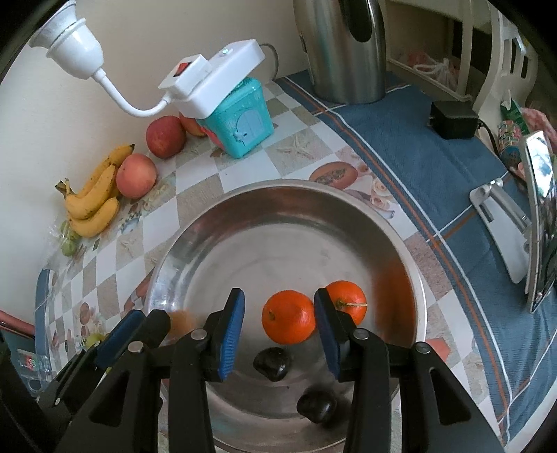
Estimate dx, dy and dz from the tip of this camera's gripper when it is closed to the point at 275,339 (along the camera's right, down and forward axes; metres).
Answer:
(-0.002, 0.032, 0.007)

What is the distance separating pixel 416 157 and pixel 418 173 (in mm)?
24

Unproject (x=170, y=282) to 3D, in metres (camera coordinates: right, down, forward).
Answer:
(-0.105, 0.042, 0.190)

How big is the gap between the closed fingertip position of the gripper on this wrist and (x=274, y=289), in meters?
0.051

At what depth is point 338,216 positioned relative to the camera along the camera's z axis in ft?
0.554

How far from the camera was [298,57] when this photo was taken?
0.311m

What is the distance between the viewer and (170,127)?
0.916 ft

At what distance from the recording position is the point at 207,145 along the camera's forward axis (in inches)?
11.71

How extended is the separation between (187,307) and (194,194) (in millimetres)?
141

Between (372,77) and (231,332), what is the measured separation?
344 mm

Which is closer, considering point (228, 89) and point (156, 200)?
point (228, 89)

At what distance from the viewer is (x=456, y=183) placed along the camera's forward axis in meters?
0.166

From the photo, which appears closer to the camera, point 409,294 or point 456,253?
point 409,294

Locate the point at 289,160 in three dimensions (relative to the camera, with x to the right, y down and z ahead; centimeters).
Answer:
(1.4, -9.2, 23.5)

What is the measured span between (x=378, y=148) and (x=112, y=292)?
399 mm

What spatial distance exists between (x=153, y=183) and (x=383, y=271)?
1.090 ft

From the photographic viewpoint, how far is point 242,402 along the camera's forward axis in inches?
5.67

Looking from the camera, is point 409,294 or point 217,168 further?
point 217,168

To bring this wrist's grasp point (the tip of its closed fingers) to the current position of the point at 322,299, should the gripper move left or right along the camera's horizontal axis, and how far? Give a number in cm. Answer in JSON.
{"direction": "right", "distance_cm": 2.2}

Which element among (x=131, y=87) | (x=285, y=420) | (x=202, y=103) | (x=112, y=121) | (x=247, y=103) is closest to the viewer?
(x=285, y=420)

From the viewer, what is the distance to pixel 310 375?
5.62 inches

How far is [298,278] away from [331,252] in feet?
0.119

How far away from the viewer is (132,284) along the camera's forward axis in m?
0.227

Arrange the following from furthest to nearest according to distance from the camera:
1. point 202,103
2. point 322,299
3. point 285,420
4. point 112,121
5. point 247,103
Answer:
point 112,121
point 247,103
point 202,103
point 285,420
point 322,299

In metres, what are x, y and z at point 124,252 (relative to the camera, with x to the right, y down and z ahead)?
(-0.225, 0.018, 0.255)

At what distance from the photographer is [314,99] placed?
28.0 centimetres

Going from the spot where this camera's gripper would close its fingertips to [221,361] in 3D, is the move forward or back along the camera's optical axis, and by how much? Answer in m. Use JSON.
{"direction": "back", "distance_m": 0.062}
